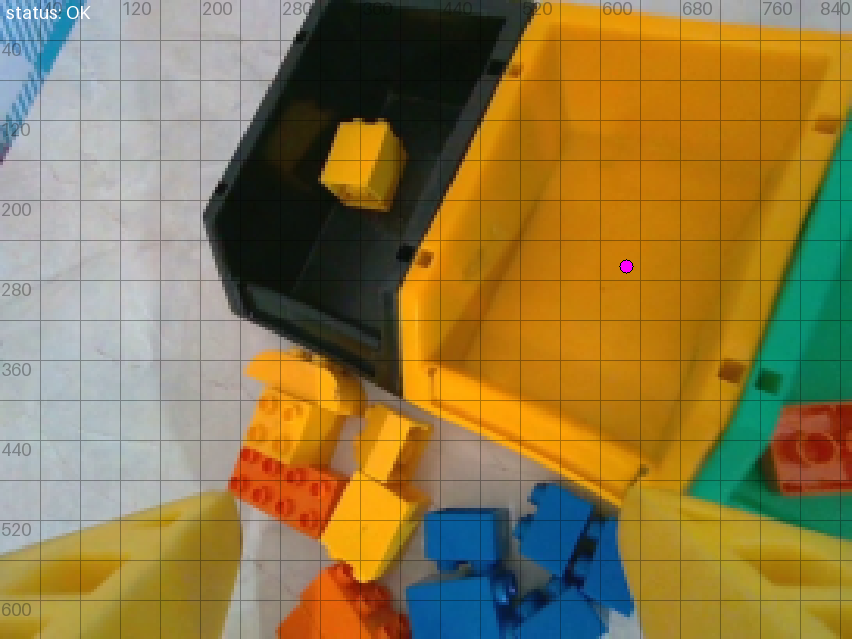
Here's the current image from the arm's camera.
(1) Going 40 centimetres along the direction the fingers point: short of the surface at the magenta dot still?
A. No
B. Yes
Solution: A. No
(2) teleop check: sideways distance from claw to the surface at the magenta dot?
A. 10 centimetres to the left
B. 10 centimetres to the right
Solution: B. 10 centimetres to the right
